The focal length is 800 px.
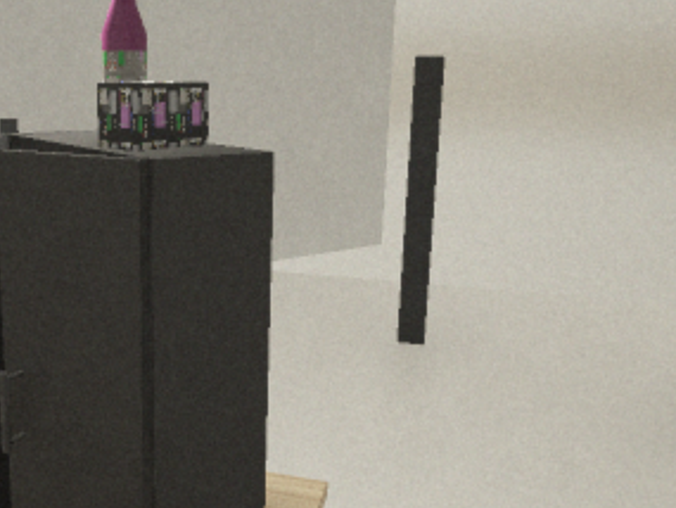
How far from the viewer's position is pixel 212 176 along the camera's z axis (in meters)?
0.846

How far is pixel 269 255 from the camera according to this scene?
3.015 feet

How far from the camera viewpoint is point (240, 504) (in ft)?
3.155

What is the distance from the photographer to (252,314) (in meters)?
0.919

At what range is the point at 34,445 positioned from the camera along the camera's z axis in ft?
3.035
